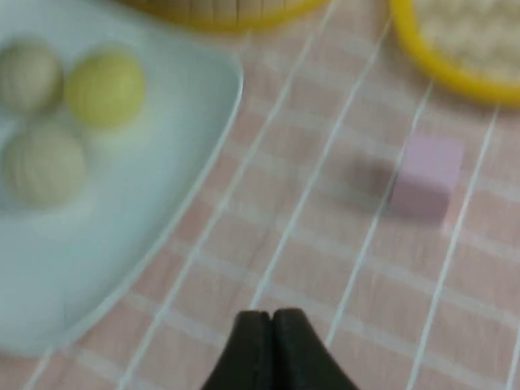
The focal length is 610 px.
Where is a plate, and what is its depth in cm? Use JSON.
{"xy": [13, 272], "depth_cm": 37.8}
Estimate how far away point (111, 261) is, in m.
0.378
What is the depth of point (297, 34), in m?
0.485
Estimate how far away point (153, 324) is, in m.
0.360
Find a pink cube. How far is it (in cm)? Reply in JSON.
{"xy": [427, 177], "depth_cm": 36.6}
